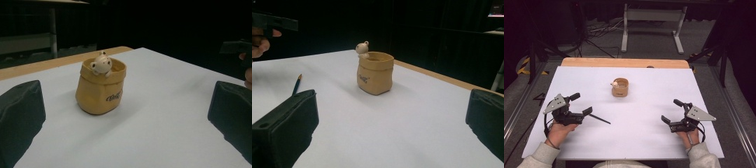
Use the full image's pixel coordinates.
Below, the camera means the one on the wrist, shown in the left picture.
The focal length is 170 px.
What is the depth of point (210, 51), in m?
0.855
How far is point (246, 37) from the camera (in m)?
0.729
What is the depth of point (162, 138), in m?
0.263
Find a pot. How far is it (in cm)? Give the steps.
Position in the image: (101, 91)
Edge pixels: (79, 78), (122, 87)
Span in pixels = √((122 - 79)² + (87 - 78)²) = 44 px
Real span ≈ 7.2 cm
Distance = focal length · real span / span in pixels = 170 · 7.2 / 44 = 27.8 cm
